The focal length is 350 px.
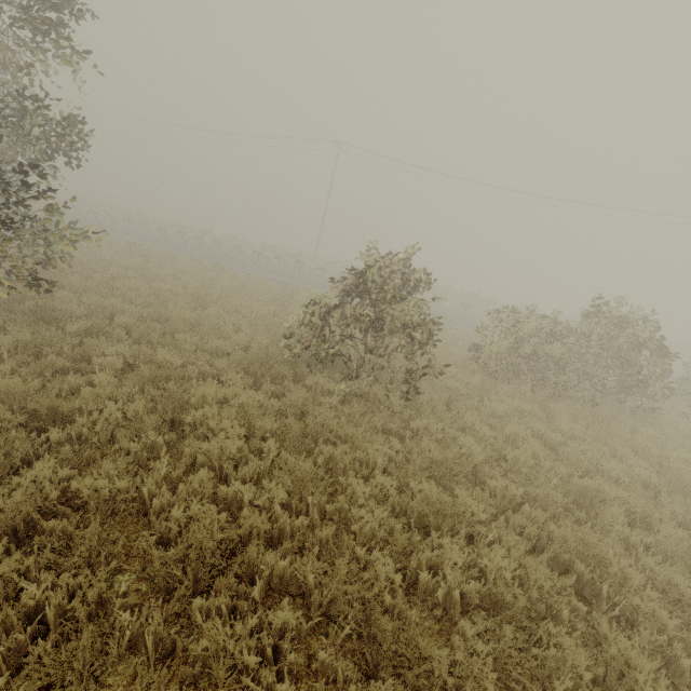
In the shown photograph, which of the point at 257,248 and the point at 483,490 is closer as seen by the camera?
the point at 483,490

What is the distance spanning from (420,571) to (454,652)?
739 mm

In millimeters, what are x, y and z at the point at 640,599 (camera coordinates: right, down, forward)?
(3609, 3108, 4223)

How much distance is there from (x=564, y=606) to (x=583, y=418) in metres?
7.60

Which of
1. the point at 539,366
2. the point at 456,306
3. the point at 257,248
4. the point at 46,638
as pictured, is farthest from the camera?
the point at 257,248

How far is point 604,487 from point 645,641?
9.32ft

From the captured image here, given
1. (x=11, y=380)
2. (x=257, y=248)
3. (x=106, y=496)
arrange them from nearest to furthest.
(x=106, y=496) < (x=11, y=380) < (x=257, y=248)

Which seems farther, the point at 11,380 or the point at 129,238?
the point at 129,238

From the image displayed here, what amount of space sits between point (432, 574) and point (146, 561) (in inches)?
126

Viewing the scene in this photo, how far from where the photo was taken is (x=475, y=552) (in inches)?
178

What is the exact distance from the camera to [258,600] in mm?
3277

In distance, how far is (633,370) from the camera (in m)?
11.1

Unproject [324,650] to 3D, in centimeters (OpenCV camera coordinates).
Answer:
(-19, 273, 309)

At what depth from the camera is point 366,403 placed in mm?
7660

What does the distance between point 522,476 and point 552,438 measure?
249cm

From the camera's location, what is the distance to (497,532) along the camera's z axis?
16.0 ft

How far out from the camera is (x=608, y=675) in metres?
3.36

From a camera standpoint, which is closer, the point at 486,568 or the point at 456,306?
the point at 486,568

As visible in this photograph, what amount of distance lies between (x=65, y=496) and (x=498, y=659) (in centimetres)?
511

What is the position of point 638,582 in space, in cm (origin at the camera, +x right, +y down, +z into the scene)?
(354, 286, 418)

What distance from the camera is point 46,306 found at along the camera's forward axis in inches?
309

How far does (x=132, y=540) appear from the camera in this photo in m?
3.75

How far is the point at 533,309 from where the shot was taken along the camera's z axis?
39.2 feet
